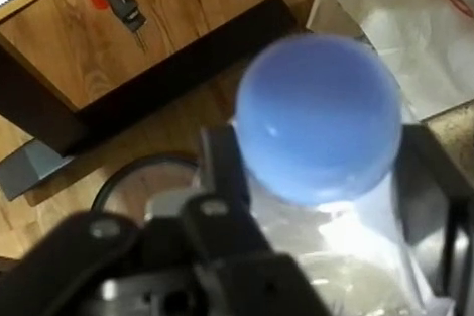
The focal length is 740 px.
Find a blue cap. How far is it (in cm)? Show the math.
Position in the image: (317, 117)
Opposite edges: (318, 35), (318, 204)
Span in the image = 204 - 35 = 169 px
Physical span: about 3.6 cm
Depth = focal length * physical span / span in the image = 740 * 3.6 / 169 = 15.8 cm
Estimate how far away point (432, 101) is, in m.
1.22
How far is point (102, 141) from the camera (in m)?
1.53
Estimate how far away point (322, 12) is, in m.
1.30
